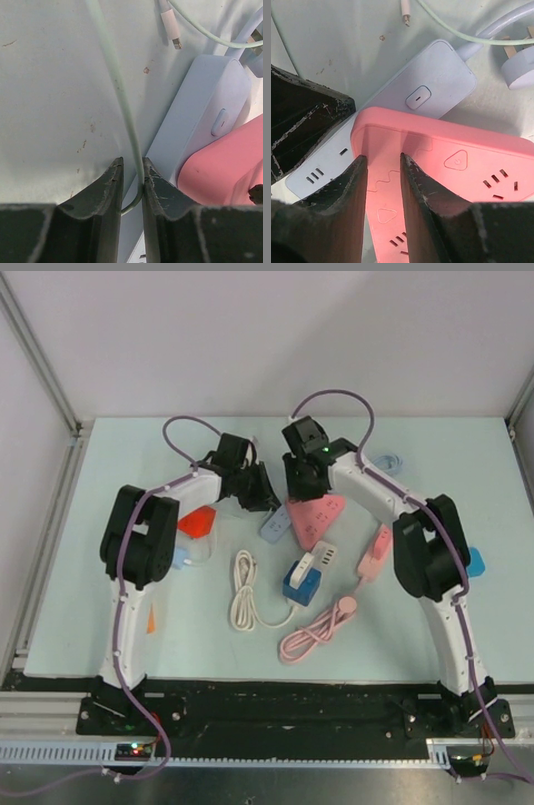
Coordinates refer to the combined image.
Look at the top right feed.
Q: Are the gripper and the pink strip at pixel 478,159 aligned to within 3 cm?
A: no
